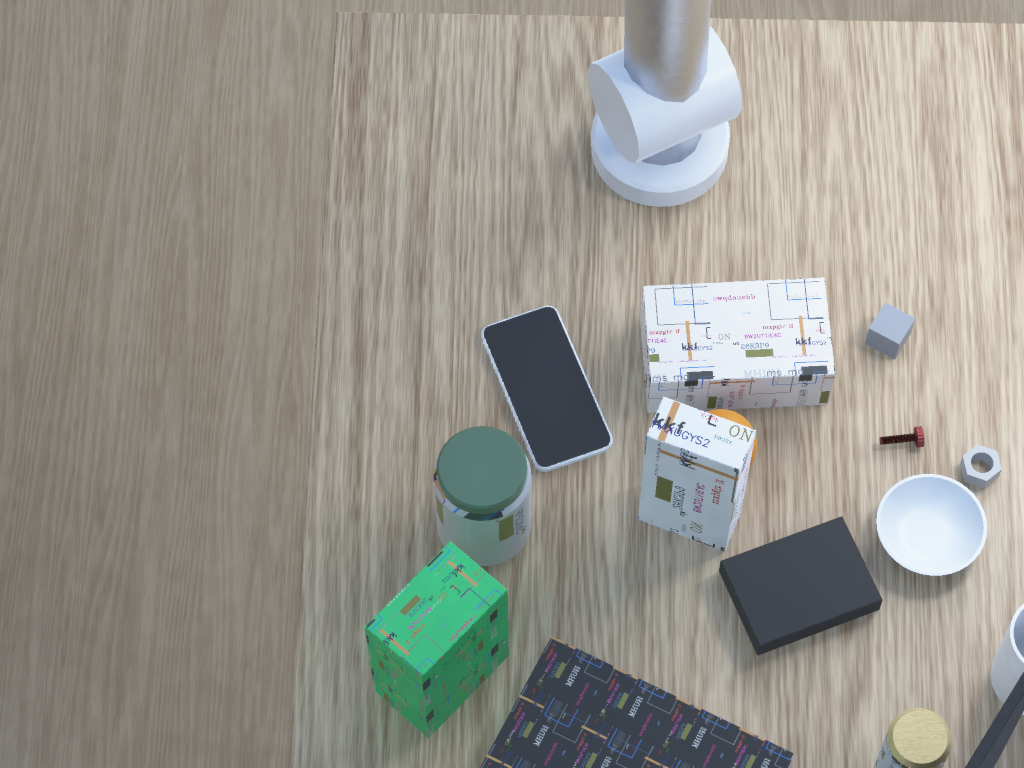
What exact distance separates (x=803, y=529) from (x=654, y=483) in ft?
0.547

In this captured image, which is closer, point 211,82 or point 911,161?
point 911,161

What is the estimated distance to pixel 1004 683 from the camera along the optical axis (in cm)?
228.1

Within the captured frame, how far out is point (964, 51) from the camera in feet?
8.555

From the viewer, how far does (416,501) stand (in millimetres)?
2398

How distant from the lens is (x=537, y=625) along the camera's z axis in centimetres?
234.5

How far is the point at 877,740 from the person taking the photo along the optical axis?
229.6 cm

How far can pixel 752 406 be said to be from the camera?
2.433m

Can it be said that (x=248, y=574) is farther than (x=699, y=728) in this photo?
Yes

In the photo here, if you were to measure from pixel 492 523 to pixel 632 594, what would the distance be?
0.163 metres

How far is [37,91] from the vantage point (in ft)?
11.214

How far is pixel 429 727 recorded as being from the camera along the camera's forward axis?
89.65 inches

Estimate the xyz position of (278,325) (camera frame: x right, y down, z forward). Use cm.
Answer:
(-29.0, -7.3, 326.6)

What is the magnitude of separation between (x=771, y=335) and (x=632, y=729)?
38.7 centimetres

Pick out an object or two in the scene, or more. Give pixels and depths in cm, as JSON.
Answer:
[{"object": "box", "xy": [737, 344], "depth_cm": 239.4}, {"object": "bowl", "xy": [931, 524], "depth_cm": 238.1}]

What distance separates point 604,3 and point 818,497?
49.01 inches

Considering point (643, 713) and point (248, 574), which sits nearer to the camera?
point (643, 713)

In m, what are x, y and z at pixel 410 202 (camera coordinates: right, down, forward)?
(-0.098, -0.175, 2.536)
